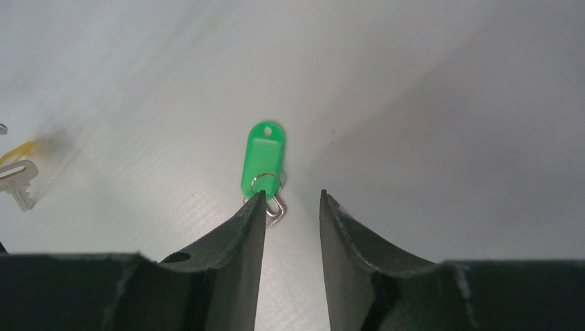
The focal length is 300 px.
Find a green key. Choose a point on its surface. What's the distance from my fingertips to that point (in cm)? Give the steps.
Where the fingertips would meet: at (291, 199), depth ≈ 14.9 cm
Green key: at (265, 148), depth ≈ 18.0 cm
Forward = object depth − fingertip depth = 18.0 − 14.9 = 3.1 cm
Right of the fingertips ≈ -1.6 cm
Down from the fingertips ≈ -2.7 cm
Distance = √(forward² + right² + down²) = √(3.1² + (-1.6)² + (-2.7)²) = 4.4 cm
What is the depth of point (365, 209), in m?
0.172
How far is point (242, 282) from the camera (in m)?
0.081
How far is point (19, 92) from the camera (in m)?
0.216
